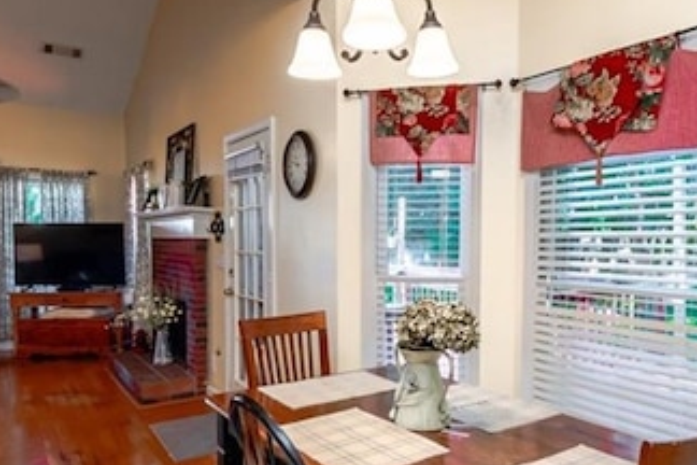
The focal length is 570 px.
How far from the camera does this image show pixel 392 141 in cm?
286

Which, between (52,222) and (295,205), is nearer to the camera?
(295,205)

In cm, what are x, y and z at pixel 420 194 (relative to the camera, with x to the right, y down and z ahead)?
(39, -19, 293)

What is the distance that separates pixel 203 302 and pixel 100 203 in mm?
3359

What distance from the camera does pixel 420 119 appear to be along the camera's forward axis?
9.10 ft

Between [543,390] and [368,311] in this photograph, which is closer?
[543,390]

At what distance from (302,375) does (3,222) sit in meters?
5.82

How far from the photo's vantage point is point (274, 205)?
372 centimetres

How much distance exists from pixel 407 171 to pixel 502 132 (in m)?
0.53

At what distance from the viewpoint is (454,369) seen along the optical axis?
2.79 meters

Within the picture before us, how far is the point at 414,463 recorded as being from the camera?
1.42 metres

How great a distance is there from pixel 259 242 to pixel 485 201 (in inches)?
73.0

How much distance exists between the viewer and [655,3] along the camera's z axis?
2.03 meters

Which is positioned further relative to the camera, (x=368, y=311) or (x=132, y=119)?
(x=132, y=119)

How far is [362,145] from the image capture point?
9.85ft

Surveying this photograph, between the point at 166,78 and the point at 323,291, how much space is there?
3.89m

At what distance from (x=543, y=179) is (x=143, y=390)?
366cm

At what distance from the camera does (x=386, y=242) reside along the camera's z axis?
2997 mm

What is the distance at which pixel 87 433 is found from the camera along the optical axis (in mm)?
4043

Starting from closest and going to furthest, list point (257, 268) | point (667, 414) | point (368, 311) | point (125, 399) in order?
point (667, 414) → point (368, 311) → point (257, 268) → point (125, 399)

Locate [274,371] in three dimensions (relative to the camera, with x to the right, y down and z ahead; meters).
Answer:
(-0.30, 0.60, 2.43)

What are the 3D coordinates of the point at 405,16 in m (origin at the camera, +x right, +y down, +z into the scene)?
(0.31, -1.06, 2.89)

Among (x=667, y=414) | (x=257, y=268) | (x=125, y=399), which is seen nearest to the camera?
(x=667, y=414)
